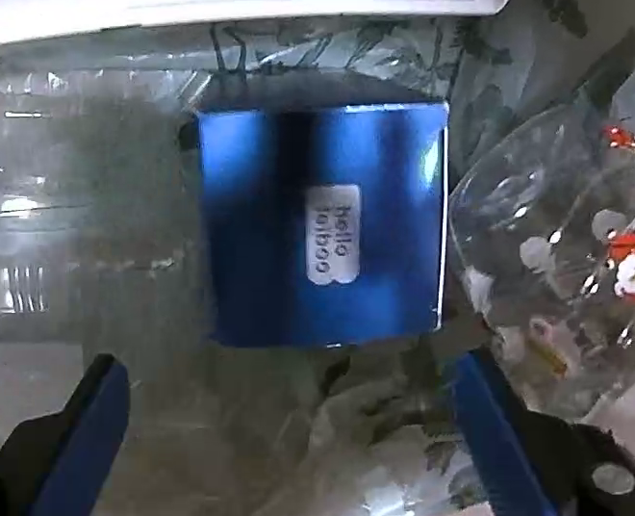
Okay, pixel [12, 477] versus pixel [351, 496]: which one's closer to the camera? Return JSON. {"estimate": "pixel [12, 477]"}
Okay, pixel [608, 457] versus pixel [219, 474]: which one's closer to the camera? Return JSON. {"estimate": "pixel [608, 457]"}
Okay, pixel [45, 11] versus pixel [416, 392]: which one's closer to the camera? Return JSON. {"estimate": "pixel [45, 11]"}
What's the range from the camera to pixel [512, 78] (millimeters)? Return JSON. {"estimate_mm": 228}
What is the Euclidean distance between pixel [608, 457] and pixel [45, 11] (millimeters)? Return JSON. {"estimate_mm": 167}
